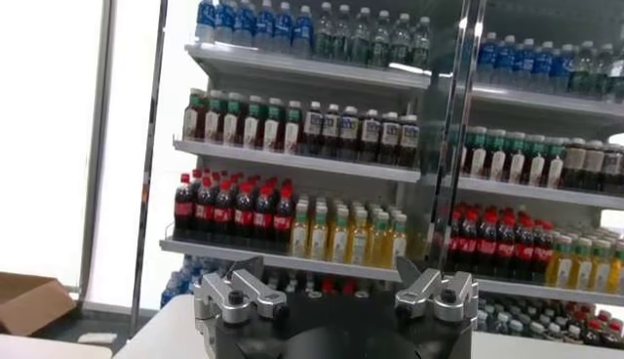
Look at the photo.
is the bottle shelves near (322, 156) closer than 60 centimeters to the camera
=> No.
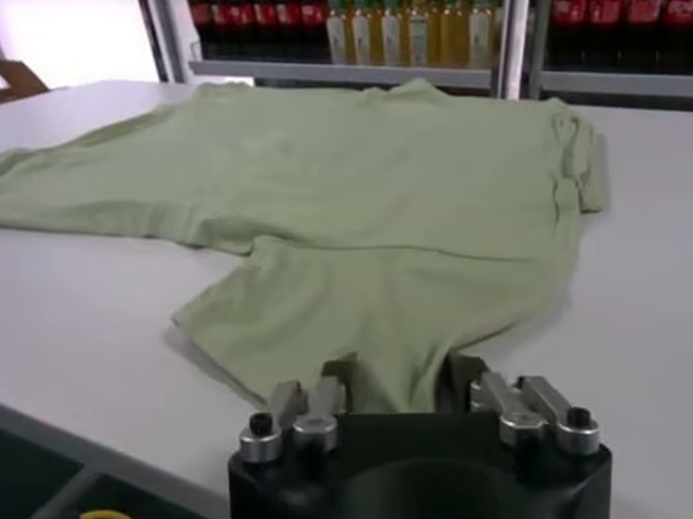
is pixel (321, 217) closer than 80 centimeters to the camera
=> Yes.
